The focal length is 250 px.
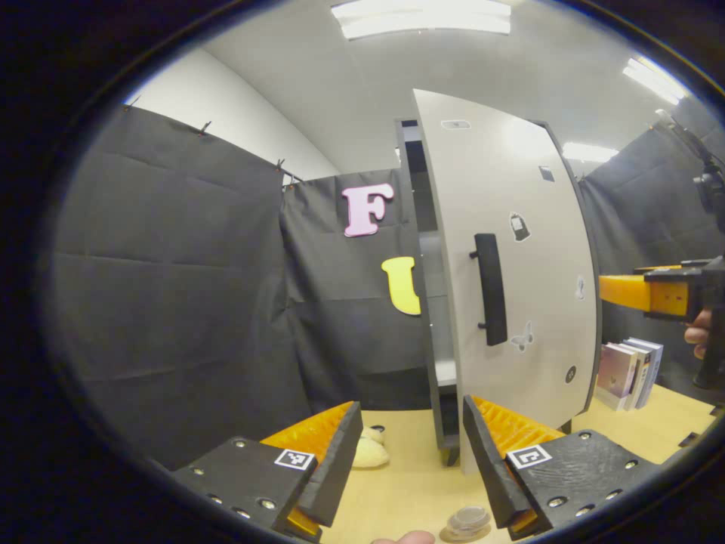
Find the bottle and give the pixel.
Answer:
[467,520]

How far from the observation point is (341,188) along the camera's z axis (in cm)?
129.9

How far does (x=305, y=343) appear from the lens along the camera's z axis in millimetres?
1061

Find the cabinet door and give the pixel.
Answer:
[518,257]

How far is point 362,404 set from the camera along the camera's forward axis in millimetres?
973

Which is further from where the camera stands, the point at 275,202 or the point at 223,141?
the point at 275,202

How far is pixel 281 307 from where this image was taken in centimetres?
108.9

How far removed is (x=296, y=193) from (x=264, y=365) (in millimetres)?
1038

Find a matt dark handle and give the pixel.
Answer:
(489, 289)

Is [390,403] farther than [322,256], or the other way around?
[322,256]

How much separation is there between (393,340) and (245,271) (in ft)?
2.387

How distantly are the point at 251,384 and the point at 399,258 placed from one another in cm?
92.0

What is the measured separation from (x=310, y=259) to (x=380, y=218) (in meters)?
0.424

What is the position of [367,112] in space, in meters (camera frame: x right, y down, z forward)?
(-0.032, -1.644, 1.754)

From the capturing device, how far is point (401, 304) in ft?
3.463

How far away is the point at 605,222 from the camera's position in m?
0.814

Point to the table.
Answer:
(405,476)

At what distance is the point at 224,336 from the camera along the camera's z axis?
31.77 inches

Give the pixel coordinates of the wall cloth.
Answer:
(171, 279)

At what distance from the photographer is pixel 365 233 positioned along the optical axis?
121.3cm

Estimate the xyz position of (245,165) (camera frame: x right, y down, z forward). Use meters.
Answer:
(-0.643, -0.624, 1.061)
